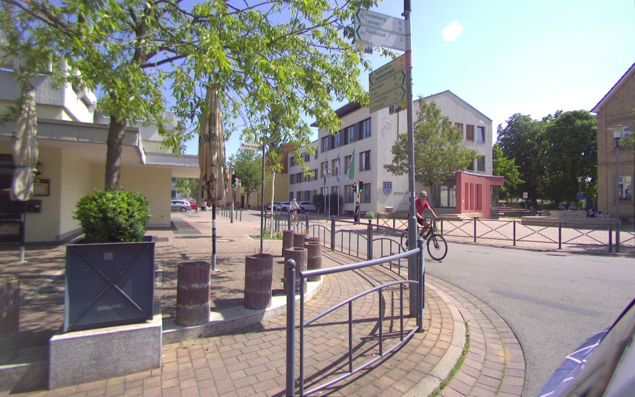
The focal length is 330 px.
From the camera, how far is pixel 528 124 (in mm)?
47714

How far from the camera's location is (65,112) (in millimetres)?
10036

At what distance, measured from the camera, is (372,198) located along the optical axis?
107ft

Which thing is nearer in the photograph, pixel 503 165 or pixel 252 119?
pixel 252 119

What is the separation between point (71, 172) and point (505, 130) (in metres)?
56.5

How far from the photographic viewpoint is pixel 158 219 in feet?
49.7

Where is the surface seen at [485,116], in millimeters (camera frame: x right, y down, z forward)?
(19776, -8673, 37780)

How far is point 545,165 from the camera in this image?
50227mm

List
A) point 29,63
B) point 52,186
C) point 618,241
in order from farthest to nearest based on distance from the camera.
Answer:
1. point 618,241
2. point 52,186
3. point 29,63

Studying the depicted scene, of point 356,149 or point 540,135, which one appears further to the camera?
point 540,135

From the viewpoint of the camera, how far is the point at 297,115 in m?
4.99

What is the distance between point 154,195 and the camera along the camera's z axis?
15.1 meters

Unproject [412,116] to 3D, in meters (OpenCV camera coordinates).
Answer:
(1.31, -1.00, 4.33)

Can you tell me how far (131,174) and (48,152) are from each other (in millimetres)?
5110

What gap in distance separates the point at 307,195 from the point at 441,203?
1018 inches

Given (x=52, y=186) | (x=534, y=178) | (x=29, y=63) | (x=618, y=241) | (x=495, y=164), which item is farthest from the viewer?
(x=534, y=178)

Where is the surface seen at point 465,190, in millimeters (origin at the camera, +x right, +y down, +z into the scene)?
(14290, -399, 30899)

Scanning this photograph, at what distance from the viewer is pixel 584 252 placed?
12.1 metres

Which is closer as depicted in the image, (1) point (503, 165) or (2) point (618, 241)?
(2) point (618, 241)

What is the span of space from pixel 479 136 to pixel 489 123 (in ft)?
7.00

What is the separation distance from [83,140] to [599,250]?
1730 centimetres

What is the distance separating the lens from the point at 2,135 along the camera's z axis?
7607mm

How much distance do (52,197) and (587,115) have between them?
54.5m
